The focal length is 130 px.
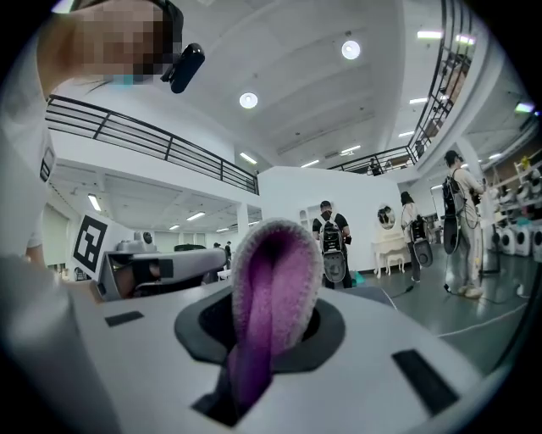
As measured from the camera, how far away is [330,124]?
472.8 cm

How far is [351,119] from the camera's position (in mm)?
4241

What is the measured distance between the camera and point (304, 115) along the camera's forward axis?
4460mm

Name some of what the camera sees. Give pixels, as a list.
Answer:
- purple cloth [270,305]

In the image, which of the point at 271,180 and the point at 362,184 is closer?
the point at 362,184

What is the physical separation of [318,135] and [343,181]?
4.06 m

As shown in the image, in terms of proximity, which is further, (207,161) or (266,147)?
(266,147)

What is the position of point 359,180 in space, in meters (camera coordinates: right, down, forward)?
(2.251, -0.820, 2.597)

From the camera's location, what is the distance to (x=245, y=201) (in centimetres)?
357.9

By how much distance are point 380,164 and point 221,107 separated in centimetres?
597.6

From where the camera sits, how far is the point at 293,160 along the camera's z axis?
23.923ft

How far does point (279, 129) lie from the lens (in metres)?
5.15

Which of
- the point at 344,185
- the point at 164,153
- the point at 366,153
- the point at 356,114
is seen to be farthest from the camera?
the point at 366,153

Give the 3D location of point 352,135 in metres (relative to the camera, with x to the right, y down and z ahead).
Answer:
(4.389, -4.023, 5.059)

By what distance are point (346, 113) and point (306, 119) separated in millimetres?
1777

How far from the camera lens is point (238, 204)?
11.555 ft

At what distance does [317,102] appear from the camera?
12.552 ft

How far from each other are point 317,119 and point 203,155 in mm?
4957
